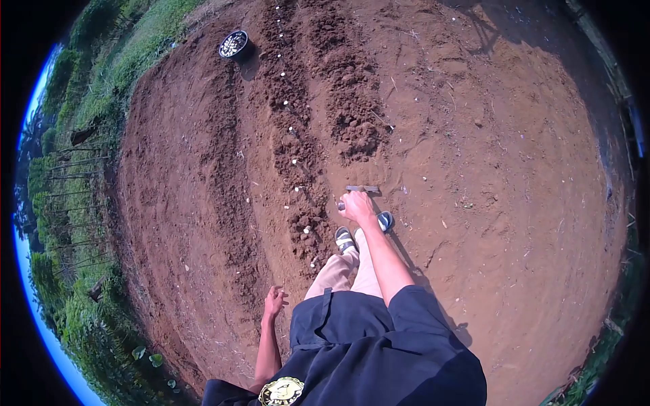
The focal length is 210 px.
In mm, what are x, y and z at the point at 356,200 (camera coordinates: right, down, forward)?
(65, -11, 591)

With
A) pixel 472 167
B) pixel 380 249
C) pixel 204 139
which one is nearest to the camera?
pixel 380 249

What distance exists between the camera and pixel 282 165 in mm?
1365

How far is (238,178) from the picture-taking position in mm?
1570

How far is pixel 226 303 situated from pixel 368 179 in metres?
1.665

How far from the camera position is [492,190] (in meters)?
1.144

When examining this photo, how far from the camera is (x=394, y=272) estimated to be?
1.333ft

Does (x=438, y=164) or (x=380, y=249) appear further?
(x=438, y=164)

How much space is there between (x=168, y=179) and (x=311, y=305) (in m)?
1.989

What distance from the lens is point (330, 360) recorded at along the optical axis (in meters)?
0.285

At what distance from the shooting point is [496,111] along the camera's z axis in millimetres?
1226

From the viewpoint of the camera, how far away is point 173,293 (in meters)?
1.786

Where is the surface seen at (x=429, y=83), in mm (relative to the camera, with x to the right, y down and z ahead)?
(700, -878, 1196)

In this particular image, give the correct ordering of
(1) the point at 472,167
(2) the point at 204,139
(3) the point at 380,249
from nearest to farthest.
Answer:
1. (3) the point at 380,249
2. (1) the point at 472,167
3. (2) the point at 204,139

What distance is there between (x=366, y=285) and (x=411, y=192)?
0.855 metres

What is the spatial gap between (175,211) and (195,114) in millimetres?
952

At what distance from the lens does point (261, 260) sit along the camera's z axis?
5.426 ft

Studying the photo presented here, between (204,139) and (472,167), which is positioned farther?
(204,139)

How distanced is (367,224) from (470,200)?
1118mm

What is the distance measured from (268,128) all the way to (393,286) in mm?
1410

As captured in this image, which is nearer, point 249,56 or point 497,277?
point 497,277

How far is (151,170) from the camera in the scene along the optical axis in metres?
1.652

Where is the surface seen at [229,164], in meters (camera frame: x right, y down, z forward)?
(-0.852, -0.328, 1.531)
